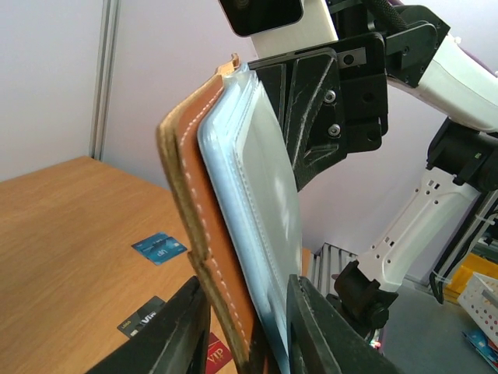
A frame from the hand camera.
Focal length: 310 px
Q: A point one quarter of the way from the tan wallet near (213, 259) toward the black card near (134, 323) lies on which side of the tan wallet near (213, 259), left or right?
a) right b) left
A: b) left
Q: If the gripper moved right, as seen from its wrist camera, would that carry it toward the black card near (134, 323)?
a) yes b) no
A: b) no
